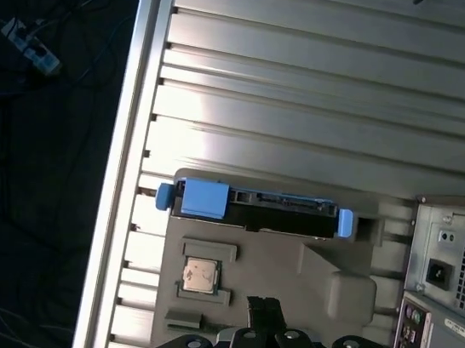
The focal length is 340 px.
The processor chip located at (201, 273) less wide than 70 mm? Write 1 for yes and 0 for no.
1
